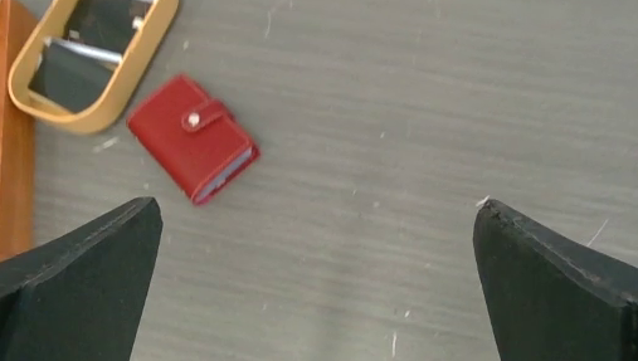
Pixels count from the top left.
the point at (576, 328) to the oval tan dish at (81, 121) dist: 47.2 cm
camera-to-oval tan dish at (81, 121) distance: 48.2 cm
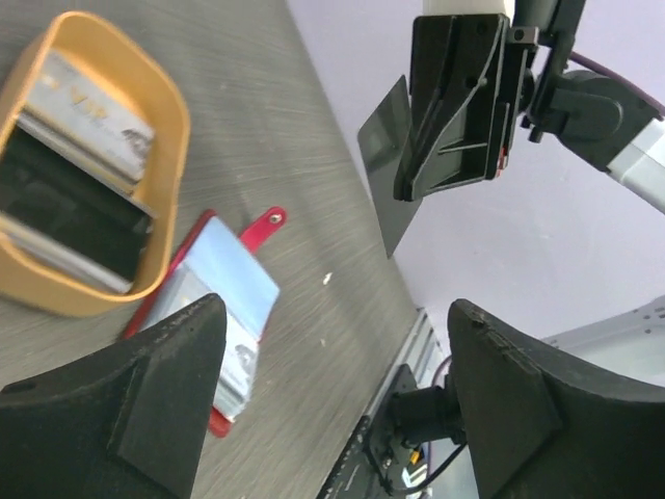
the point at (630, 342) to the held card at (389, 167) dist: 32.0 cm
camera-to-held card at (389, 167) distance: 26.7 cm
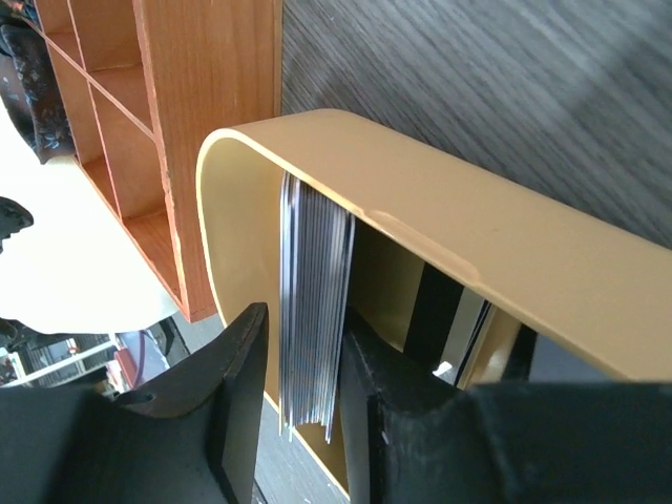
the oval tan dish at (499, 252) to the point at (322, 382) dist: 6.8 cm
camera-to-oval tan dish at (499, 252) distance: 7.7 cm
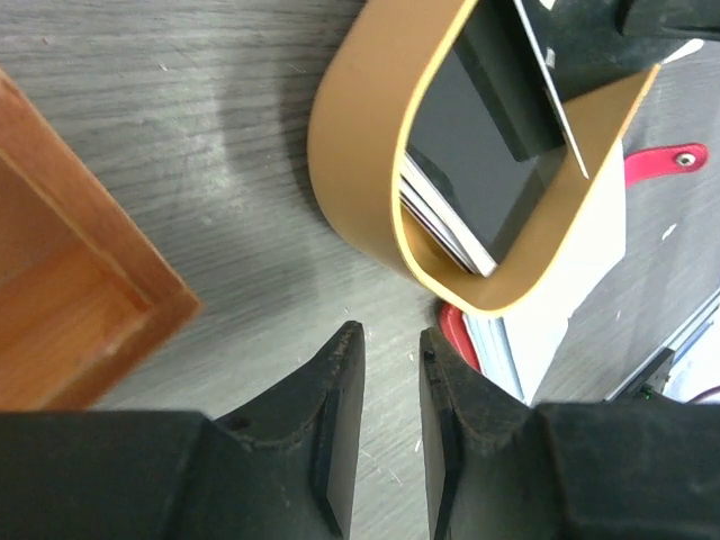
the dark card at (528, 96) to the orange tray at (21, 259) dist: 14.9 cm
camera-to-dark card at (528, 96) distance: 16.0 cm
